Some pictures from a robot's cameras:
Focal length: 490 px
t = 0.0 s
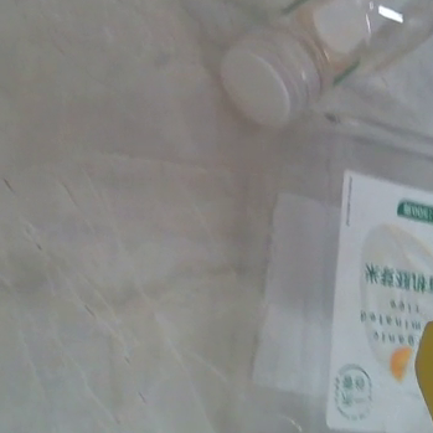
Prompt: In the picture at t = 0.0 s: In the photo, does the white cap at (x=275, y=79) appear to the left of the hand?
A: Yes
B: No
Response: B

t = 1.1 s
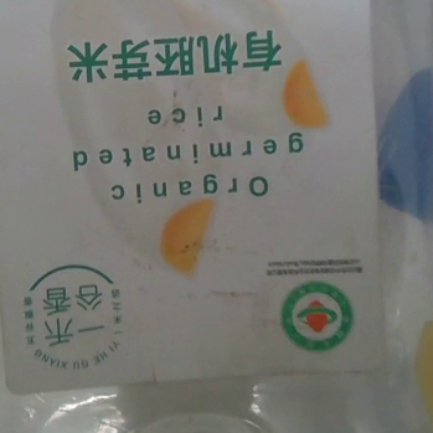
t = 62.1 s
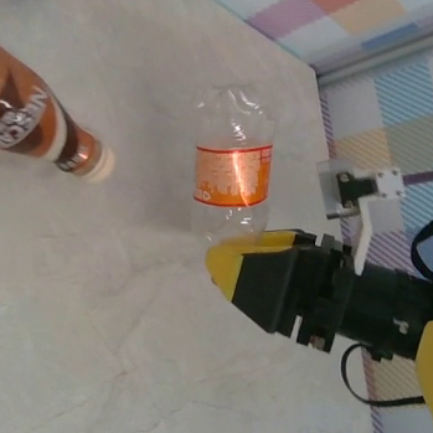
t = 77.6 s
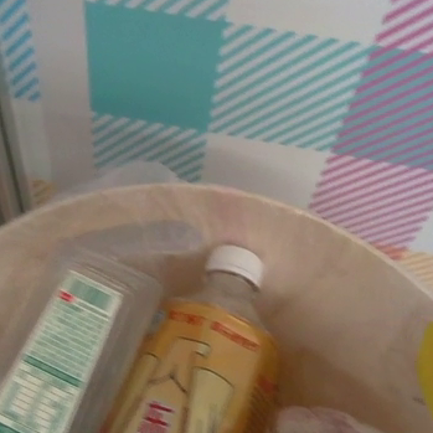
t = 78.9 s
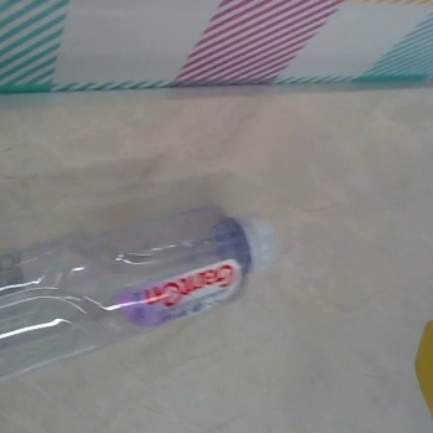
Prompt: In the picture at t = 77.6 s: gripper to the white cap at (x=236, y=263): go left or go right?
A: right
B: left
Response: A

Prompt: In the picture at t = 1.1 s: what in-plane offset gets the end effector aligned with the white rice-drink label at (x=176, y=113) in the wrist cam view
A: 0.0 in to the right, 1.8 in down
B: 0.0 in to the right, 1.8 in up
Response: B

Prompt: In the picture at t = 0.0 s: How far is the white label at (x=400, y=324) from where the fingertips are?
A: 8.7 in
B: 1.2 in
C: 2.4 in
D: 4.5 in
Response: D

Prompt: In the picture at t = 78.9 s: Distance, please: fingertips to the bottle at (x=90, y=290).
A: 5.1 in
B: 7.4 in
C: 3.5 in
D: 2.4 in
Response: A

